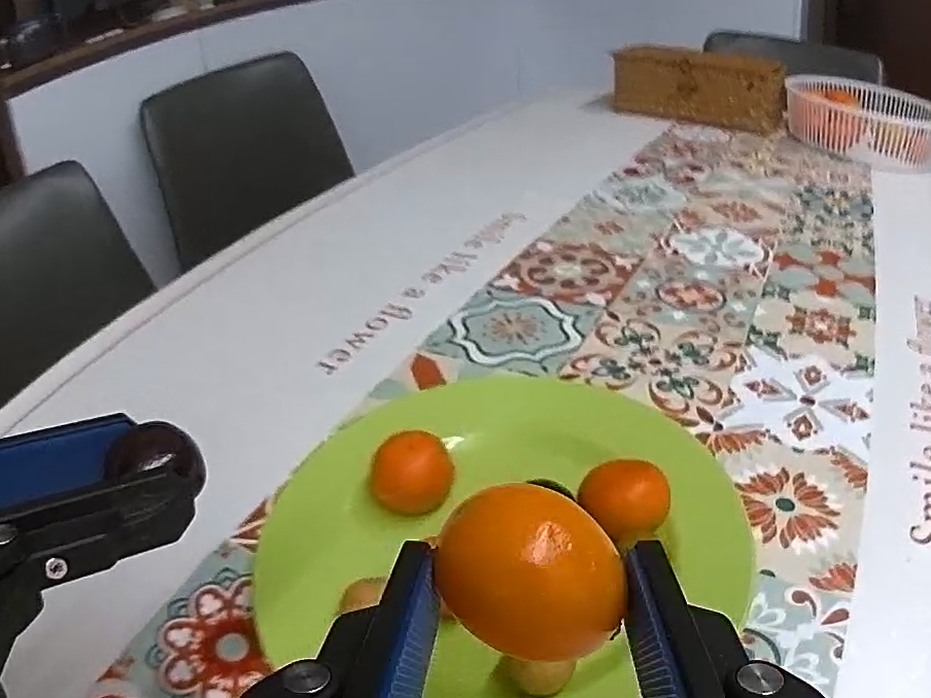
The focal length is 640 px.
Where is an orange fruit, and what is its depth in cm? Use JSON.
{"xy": [530, 577], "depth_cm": 10.9}
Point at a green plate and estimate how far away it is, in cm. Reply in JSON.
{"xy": [508, 427], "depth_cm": 33.3}
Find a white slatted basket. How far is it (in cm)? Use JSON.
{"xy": [845, 116], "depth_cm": 69.7}
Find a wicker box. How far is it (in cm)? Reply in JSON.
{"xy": [656, 79], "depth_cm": 85.3}
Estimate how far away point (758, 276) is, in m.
0.482
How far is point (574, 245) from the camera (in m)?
0.535
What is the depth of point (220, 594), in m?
0.265
